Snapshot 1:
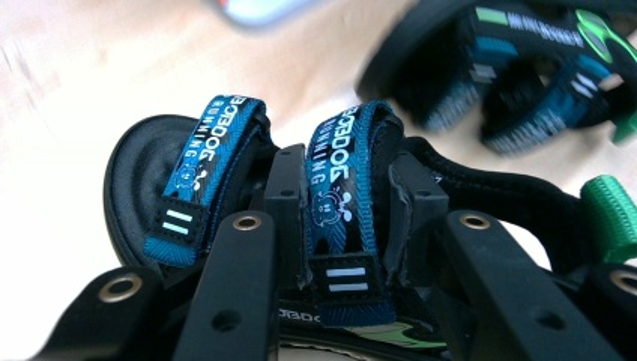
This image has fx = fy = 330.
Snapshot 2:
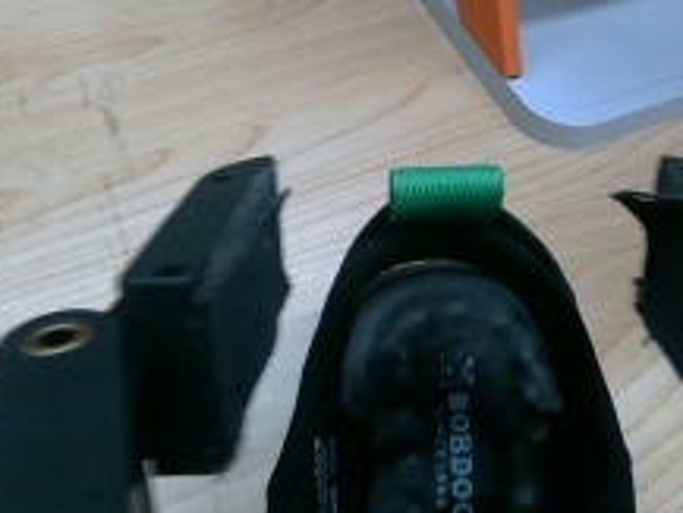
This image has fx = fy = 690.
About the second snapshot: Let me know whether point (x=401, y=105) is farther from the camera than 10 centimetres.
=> yes
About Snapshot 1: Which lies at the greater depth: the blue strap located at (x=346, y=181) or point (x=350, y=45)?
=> point (x=350, y=45)
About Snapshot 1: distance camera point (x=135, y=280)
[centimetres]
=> about 6.1 centimetres
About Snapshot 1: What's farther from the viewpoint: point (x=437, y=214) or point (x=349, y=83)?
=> point (x=349, y=83)
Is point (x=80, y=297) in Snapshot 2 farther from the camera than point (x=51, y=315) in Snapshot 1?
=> yes
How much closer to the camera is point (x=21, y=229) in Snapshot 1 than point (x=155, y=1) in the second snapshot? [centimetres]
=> 10.7 centimetres
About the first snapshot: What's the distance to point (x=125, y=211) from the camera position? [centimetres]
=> about 11.9 centimetres
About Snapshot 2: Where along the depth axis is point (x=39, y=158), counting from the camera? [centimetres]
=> about 23.6 centimetres
